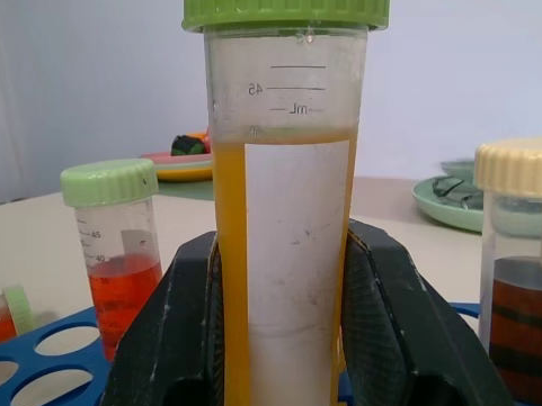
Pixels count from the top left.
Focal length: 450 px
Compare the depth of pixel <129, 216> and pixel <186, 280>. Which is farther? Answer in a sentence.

Pixel <129, 216> is deeper.

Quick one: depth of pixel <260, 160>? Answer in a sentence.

The camera is 0.075m from pixel <260, 160>.

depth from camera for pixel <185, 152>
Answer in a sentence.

It's about 0.734m away.

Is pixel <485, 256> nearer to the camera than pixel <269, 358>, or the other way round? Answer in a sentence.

Pixel <269, 358> is closer to the camera.

